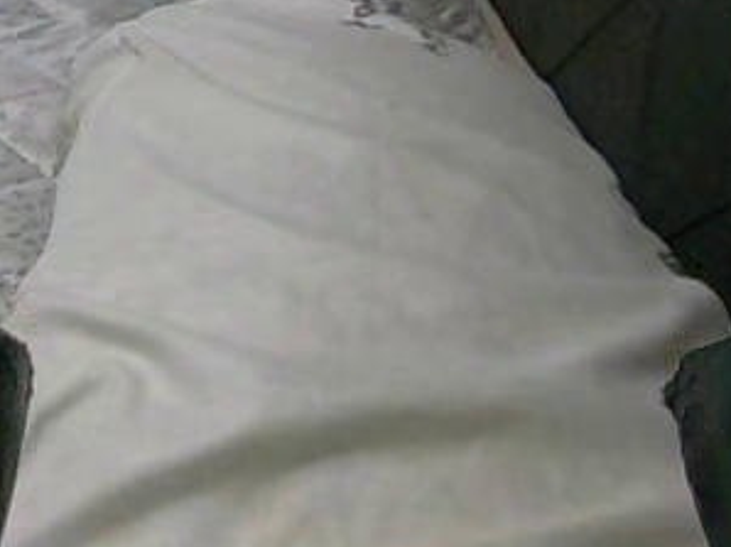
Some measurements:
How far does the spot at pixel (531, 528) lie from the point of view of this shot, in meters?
0.307 m
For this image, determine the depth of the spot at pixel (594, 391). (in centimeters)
35.7 cm
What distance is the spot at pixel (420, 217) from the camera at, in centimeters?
42.4 cm
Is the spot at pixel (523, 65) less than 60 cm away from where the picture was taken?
No
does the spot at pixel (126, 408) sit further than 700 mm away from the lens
No
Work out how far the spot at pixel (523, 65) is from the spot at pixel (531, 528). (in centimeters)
80.4 cm
